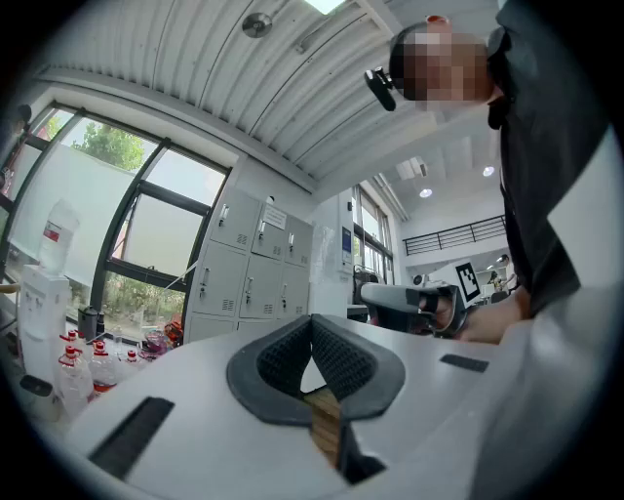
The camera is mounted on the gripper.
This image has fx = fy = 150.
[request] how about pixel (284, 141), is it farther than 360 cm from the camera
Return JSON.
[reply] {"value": false}
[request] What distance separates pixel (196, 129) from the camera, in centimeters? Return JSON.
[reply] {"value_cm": 116}
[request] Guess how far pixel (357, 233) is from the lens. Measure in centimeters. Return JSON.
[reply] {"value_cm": 369}
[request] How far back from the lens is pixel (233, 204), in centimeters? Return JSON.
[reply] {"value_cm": 98}
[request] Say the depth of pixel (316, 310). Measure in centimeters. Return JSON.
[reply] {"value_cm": 130}
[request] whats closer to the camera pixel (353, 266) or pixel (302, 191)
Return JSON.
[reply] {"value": "pixel (302, 191)"}
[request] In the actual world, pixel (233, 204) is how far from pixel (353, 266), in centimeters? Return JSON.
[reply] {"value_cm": 230}
